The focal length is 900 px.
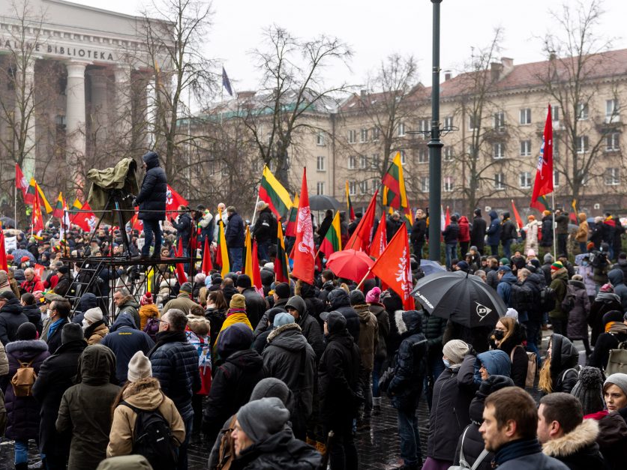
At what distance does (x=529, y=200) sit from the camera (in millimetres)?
64422

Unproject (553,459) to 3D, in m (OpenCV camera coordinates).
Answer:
(1.20, 1.12, 4.49)

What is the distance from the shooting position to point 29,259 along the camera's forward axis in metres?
21.0

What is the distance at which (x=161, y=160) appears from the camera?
34.4m

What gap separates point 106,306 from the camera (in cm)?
1400

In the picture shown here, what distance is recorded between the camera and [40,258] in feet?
81.2

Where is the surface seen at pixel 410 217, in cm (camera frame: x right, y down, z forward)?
(255, -47, 2362)

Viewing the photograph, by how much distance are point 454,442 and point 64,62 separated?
6188 centimetres

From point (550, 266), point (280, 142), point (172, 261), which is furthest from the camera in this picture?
point (280, 142)

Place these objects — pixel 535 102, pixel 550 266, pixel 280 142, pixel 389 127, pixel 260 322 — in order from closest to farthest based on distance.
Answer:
pixel 260 322 → pixel 550 266 → pixel 280 142 → pixel 389 127 → pixel 535 102

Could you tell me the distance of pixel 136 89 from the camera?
34677 mm

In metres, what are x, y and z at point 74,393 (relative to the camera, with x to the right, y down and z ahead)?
(-1.91, 1.27, 7.18)

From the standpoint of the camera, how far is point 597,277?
19333 mm

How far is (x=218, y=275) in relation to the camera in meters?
13.9

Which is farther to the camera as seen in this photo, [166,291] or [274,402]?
[166,291]

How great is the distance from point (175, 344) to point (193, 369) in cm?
32

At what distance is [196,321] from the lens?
32.2 ft

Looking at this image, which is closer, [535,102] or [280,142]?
[280,142]

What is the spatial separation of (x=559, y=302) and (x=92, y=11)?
56646mm

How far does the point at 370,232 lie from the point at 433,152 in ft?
8.15

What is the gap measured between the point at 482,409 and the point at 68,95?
6099 centimetres

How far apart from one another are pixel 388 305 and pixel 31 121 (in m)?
52.2

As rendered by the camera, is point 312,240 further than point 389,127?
No
